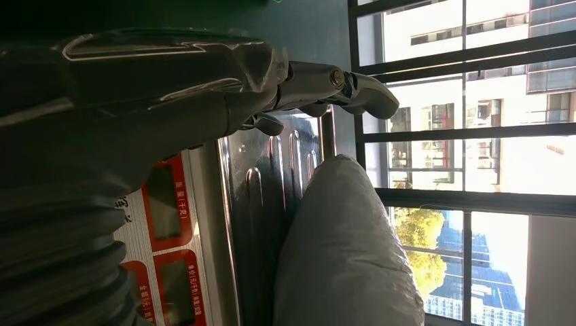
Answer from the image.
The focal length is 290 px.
The camera sees pixel (226, 307) at a depth of 8.8 inches.
Pixel (234, 297) is at a depth of 8.8 inches.
Between pixel (226, 307) and pixel (234, 297), the distance is 0.3 inches.
